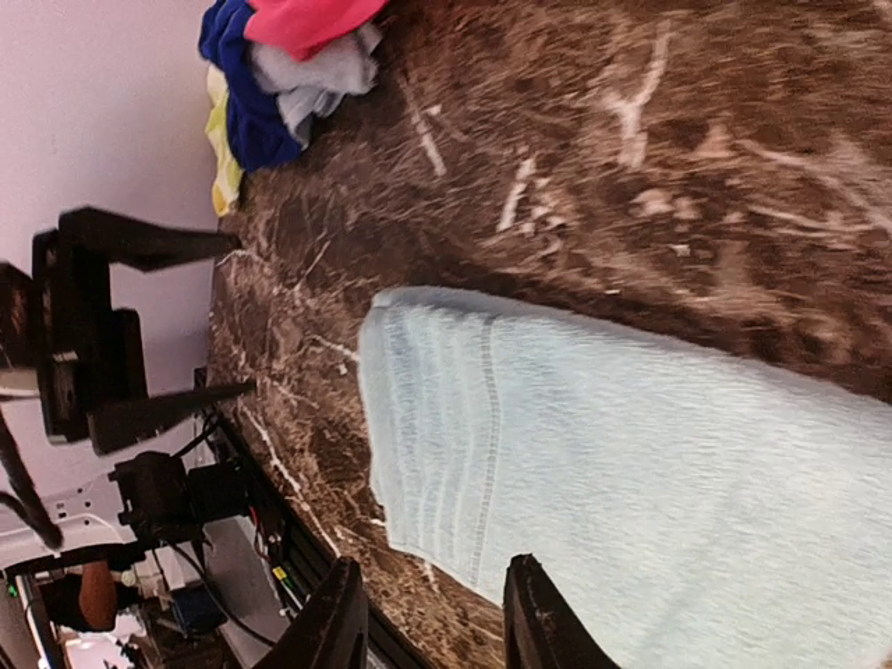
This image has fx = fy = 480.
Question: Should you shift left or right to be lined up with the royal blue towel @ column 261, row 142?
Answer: The answer is left.

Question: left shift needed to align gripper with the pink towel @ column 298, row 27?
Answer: yes

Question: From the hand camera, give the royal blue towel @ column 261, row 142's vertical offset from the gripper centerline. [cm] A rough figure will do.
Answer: About 8 centimetres up.

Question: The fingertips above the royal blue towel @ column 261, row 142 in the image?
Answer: No.

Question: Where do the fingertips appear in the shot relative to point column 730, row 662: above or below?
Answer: The fingertips appear above point column 730, row 662 in the shot.

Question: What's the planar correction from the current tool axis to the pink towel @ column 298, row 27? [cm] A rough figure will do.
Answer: It's 9 centimetres left and 16 centimetres up in the gripper's frame.

